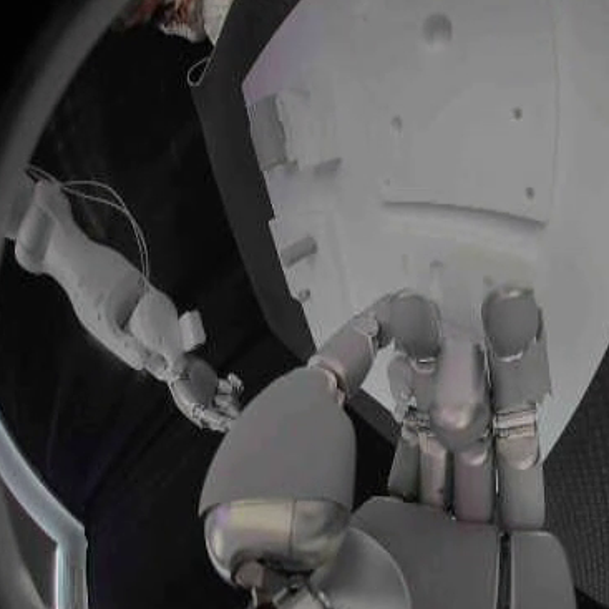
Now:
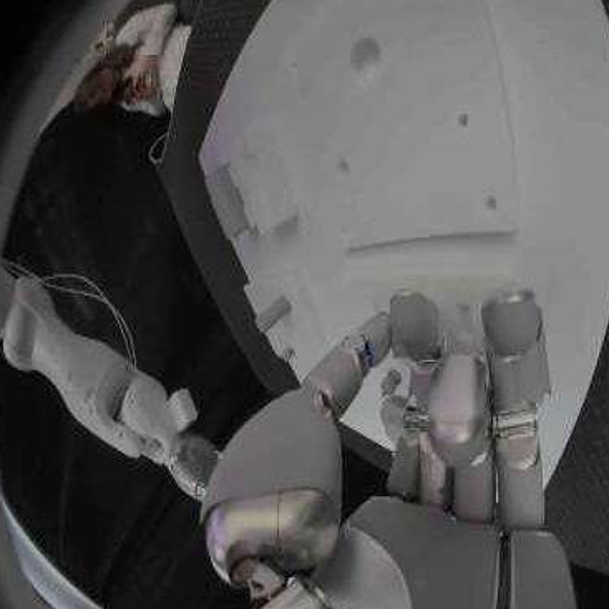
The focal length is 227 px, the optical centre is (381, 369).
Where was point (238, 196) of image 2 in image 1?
[280, 129]
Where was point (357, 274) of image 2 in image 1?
[391, 228]
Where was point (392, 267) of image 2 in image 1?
[426, 229]
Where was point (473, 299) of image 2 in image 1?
[498, 276]
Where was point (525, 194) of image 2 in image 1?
[560, 195]
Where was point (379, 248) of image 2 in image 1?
[416, 207]
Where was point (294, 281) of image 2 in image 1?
[325, 222]
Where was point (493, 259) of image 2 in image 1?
[521, 245]
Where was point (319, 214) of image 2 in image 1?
[362, 163]
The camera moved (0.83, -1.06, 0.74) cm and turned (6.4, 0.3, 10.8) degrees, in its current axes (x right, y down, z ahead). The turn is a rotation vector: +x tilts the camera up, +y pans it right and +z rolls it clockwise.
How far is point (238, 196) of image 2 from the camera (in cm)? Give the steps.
Match in image 1: (280, 129)
Lens distortion: too large to triangulate
Depth ≈ 15.2 cm
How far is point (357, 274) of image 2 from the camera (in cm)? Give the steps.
Match in image 1: (391, 228)
Lens distortion: too large to triangulate
Depth ≈ 14.2 cm
